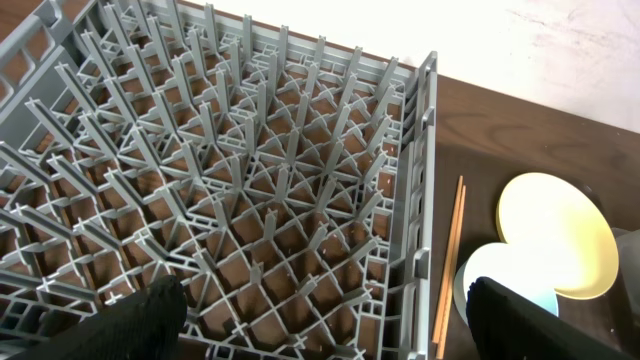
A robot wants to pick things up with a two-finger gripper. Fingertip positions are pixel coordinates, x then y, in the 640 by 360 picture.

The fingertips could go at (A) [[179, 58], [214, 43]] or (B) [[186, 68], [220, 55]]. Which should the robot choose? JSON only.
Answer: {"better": "A", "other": "misses"}

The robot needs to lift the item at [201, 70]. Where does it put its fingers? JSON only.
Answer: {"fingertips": [[179, 51], [214, 50]]}

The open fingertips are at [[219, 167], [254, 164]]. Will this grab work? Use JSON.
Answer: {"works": true}

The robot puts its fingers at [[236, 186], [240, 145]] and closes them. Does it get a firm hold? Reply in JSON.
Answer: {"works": false, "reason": "finger_hits_object"}

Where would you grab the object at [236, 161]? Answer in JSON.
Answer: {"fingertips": [[219, 170], [262, 126]]}

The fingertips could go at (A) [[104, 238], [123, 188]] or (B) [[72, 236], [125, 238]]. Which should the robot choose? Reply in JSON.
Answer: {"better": "B", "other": "finger_hits_object"}

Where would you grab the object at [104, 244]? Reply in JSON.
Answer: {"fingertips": [[93, 254], [106, 222]]}

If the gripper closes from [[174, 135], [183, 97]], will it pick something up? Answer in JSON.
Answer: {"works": false, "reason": "slips"}

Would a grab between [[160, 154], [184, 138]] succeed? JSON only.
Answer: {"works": false, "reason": "misses"}

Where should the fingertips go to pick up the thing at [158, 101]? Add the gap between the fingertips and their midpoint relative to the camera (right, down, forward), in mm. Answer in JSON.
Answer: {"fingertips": [[153, 121], [180, 108]], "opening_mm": 36, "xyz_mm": [-192, -82, 399]}

